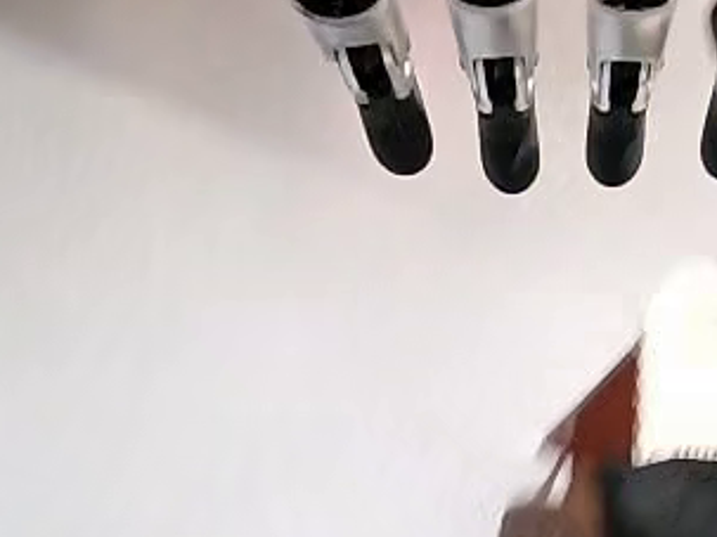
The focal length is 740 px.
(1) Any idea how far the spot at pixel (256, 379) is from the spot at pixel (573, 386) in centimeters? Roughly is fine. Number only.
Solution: 20
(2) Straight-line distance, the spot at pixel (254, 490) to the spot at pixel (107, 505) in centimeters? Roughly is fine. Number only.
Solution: 7
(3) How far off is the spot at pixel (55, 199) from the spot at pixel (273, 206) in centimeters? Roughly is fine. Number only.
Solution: 13
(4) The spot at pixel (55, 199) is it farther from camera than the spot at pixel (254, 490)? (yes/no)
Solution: Yes.
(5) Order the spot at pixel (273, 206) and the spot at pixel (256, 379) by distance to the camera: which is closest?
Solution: spot at pixel (256, 379)
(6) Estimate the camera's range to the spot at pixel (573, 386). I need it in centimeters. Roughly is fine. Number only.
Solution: 46
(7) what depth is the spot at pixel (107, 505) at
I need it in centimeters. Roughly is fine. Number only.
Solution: 42
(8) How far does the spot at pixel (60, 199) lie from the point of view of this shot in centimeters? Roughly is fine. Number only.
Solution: 52
